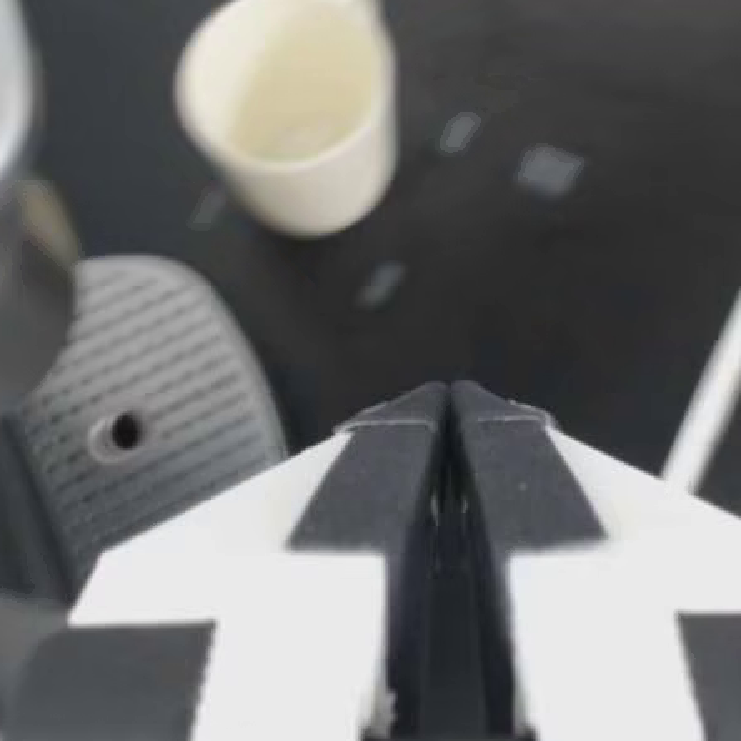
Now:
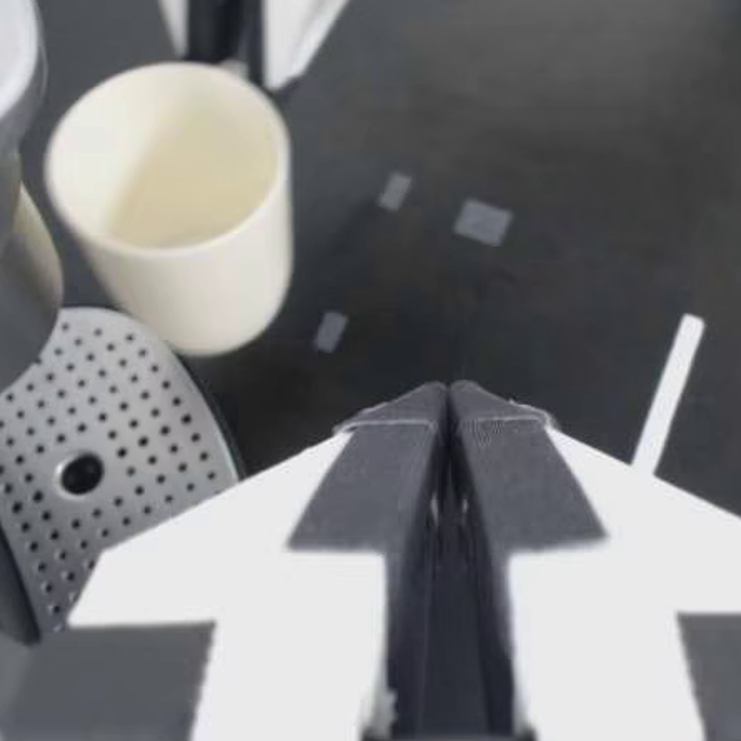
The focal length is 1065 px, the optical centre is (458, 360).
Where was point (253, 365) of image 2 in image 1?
[301, 318]
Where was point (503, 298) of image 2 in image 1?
[561, 256]
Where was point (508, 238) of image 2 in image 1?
[576, 187]
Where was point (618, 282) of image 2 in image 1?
[684, 242]
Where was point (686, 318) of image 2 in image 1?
out of view
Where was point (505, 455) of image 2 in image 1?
on the gripper
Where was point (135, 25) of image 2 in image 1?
out of view
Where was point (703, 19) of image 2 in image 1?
out of view
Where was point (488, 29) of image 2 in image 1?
out of view
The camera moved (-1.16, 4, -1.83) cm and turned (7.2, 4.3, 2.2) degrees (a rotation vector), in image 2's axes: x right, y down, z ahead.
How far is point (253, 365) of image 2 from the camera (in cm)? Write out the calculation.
Same point in image 1: (301, 318)
Lens distortion: small
Without the rotation = (301, 318) rotated by (-7.2, -4.3, -2.2) degrees = (219, 460)
Shift in y = 460 - 365 = 95 px
Pixels from centre = 460 - 360 = 100 px
Depth = (focal length * move down - pixels from centre * move ahead) / shift = (1065 * 4 - 100 * (-1.83)) / 95 = (4260 - (-183)) / 95 = 4443 / 95 = 46.8 cm
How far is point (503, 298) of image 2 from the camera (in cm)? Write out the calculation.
Same point in image 1: (561, 256)
Lens distortion: small
Without the rotation = (561, 256) rotated by (-7.2, -4.3, -2.2) degrees = (479, 388)
Shift in y = 388 - 298 = 90 px
Pixels from centre = 388 - 360 = 28 px
Depth = (focal length * move down - pixels from centre * move ahead) / shift = (1065 * 4 - 28 * (-1.83)) / 90 = (4260 - (-51.24)) / 90 = 4311.24 / 90 = 47.9 cm
